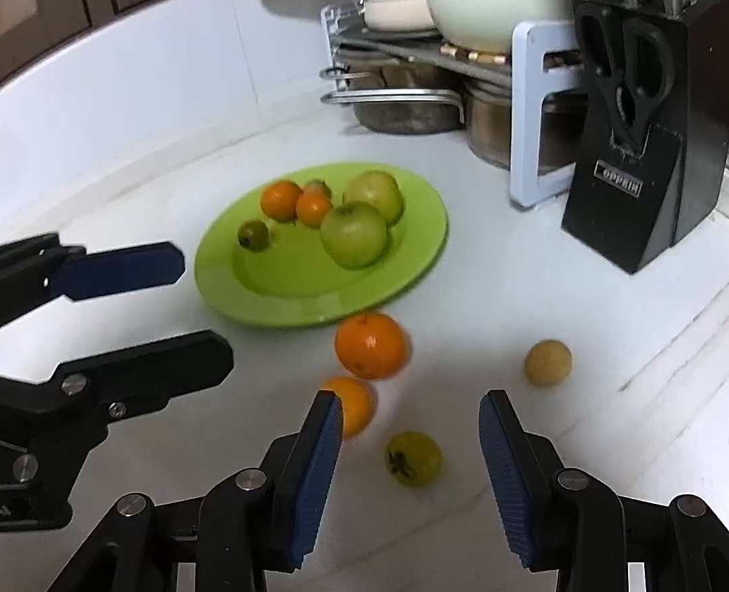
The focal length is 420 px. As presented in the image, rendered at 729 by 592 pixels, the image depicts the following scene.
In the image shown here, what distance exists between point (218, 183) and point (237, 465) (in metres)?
0.375

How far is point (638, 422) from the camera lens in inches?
7.65

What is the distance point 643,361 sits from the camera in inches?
8.68

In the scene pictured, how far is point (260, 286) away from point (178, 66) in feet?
1.301

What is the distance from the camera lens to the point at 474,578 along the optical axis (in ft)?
0.523

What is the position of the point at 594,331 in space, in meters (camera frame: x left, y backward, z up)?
(-0.152, -0.245, -0.025)

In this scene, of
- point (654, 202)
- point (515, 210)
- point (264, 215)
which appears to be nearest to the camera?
point (654, 202)

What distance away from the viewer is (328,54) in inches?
22.07

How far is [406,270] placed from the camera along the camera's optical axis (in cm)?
29.1

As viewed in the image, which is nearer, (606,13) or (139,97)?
(606,13)

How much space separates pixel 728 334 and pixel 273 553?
31.7 centimetres

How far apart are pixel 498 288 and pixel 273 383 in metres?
0.170

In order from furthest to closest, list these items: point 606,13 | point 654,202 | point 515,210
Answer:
point 515,210 → point 654,202 → point 606,13

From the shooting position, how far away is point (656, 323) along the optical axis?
0.237 m

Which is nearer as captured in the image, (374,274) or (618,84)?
(618,84)

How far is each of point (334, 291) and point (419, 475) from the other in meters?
0.151

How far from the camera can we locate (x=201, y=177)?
1.690 feet

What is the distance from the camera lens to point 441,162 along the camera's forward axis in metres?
0.434

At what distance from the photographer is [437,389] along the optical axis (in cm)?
24.0

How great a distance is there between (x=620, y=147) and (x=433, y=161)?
8.98 inches

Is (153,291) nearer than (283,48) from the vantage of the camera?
Yes

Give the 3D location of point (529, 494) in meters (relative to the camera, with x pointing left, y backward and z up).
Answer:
(-0.033, -0.074, -0.041)

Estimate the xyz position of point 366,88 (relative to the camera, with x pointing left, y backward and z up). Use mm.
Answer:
(2, -457, 249)
